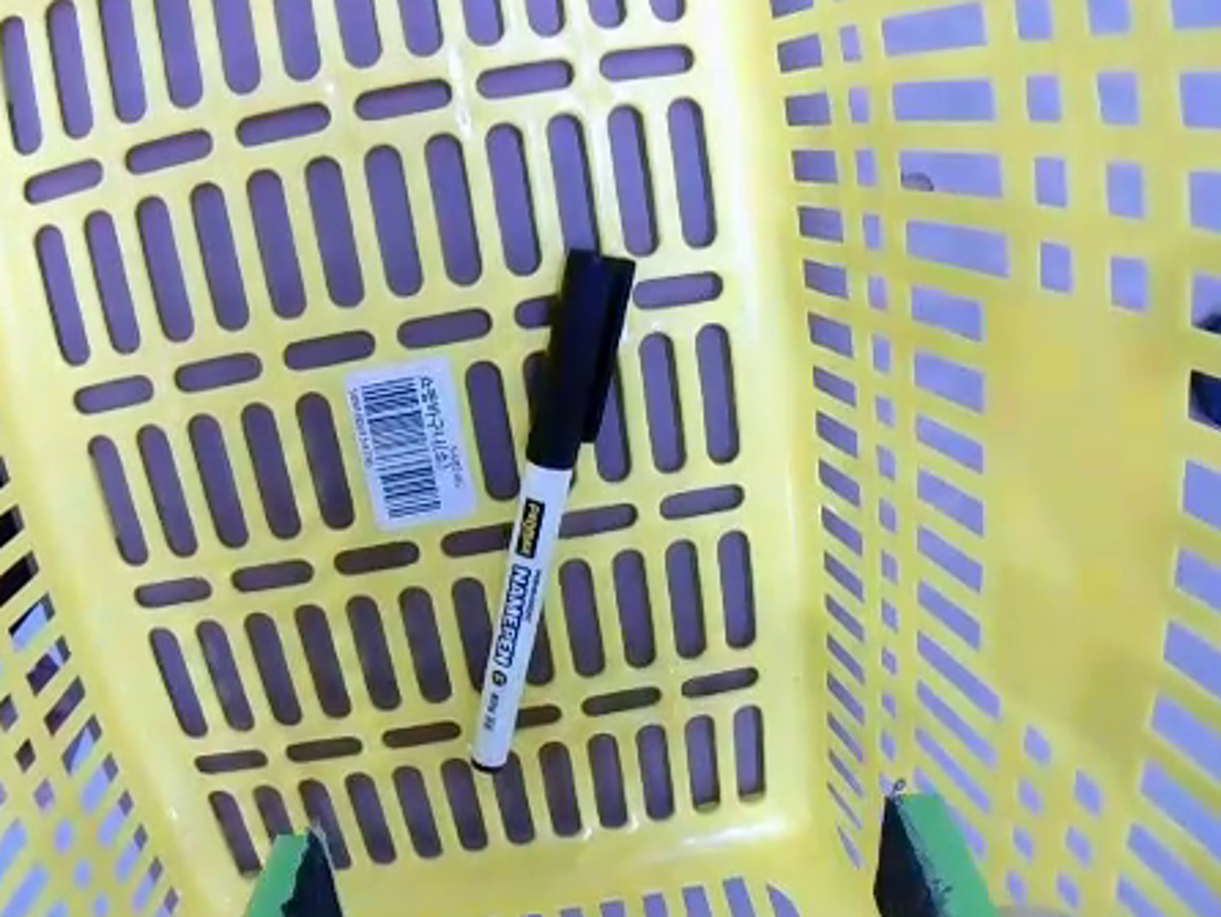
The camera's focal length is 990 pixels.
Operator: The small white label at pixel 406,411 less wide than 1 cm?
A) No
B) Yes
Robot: A
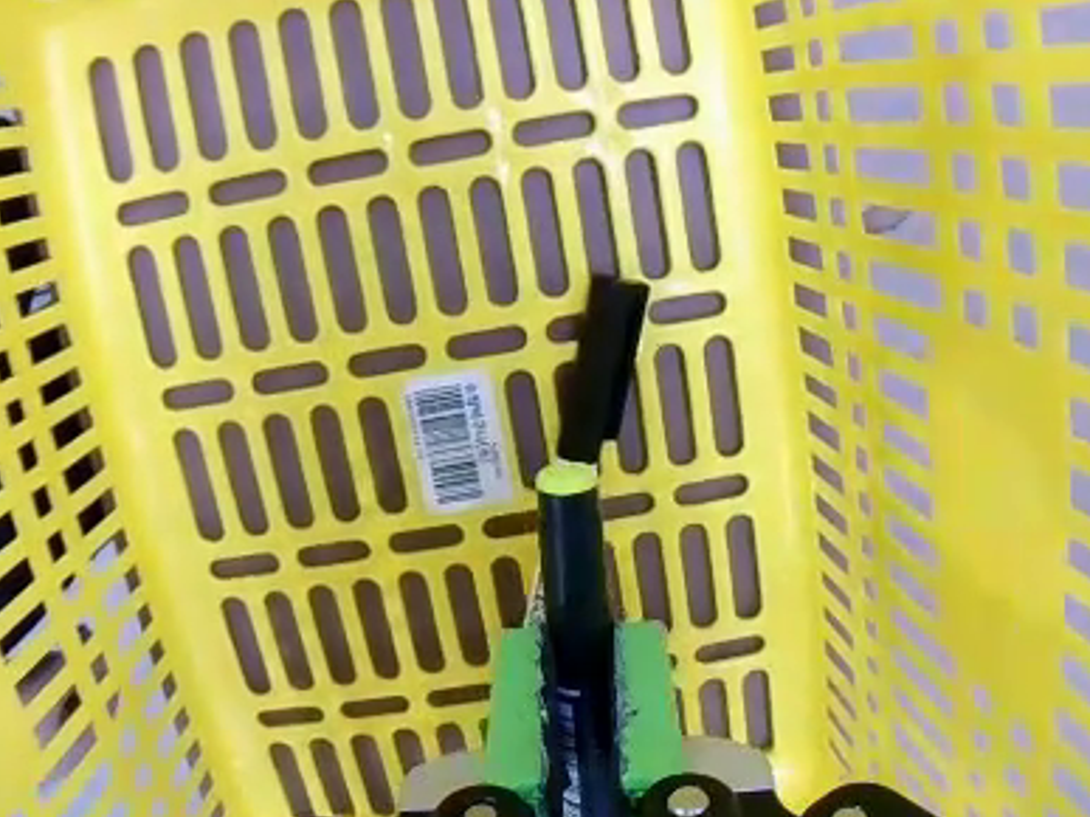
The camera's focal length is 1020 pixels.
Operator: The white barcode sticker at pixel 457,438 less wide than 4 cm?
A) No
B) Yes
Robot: B
